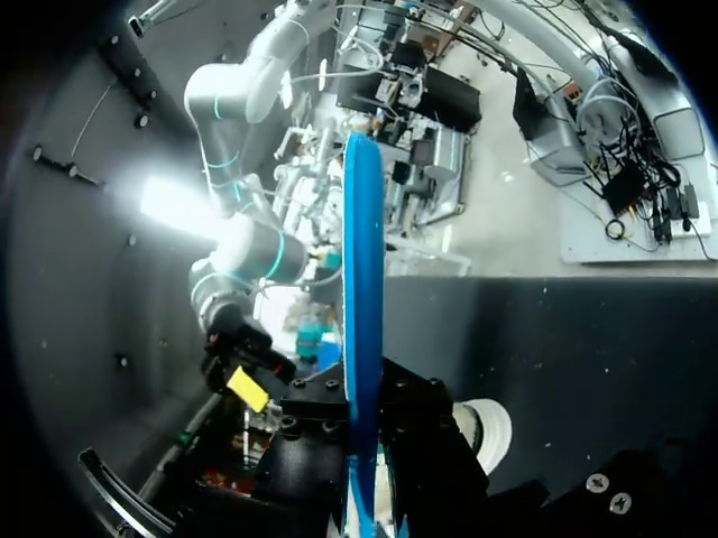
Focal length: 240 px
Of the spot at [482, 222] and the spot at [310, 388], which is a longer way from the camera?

spot at [482, 222]

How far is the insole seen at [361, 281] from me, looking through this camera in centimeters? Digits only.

6.9

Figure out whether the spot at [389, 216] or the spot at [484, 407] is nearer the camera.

spot at [484, 407]

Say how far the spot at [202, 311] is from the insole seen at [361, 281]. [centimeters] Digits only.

33.0

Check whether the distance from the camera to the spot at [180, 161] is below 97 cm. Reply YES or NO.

NO.

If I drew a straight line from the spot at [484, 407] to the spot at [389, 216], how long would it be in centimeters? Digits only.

323.0

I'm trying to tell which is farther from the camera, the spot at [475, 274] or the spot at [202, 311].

spot at [475, 274]

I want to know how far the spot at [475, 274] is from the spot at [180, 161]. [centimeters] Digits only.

347.8

